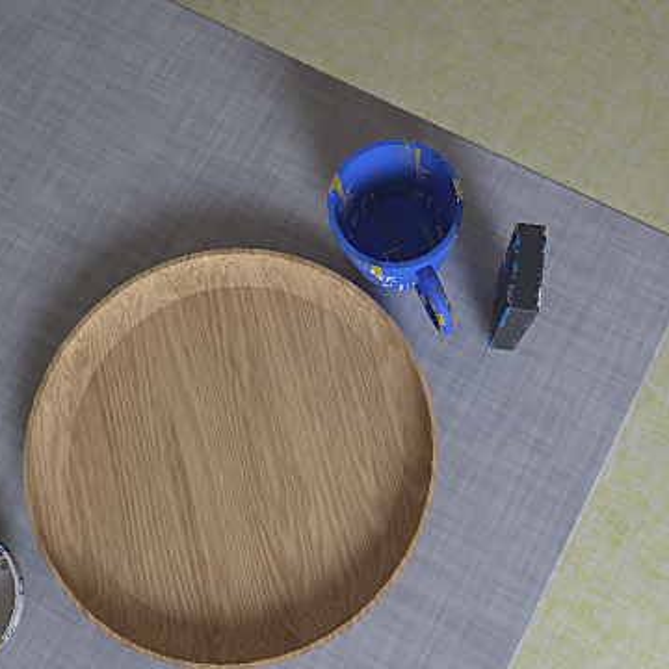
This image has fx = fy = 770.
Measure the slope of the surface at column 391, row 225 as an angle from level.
0 degrees
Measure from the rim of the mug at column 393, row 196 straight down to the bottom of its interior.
2.6in
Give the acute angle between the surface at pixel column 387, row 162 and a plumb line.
4 degrees
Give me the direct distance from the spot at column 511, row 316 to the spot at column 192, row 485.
8.8in
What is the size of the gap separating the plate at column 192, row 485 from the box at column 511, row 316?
1.7in
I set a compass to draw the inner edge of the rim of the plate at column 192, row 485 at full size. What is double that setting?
9.5in
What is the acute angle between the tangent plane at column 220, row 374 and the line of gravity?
90 degrees
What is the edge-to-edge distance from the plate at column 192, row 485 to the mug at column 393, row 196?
0.3in
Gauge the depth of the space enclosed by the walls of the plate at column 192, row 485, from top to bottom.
0.6in
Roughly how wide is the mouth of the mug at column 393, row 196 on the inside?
2.7in
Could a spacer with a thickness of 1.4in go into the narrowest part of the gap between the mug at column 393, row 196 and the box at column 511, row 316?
no
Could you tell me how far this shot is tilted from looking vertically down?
13 degrees
